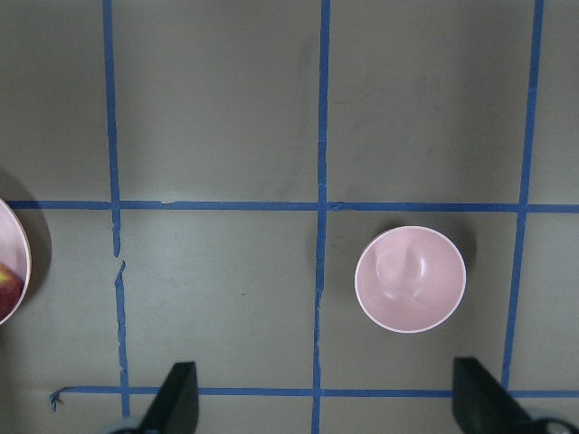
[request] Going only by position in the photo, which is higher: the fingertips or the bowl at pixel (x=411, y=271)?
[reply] The bowl at pixel (x=411, y=271).
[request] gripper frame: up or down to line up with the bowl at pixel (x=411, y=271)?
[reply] Down.
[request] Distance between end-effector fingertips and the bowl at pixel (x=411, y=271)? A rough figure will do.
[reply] 37 cm.
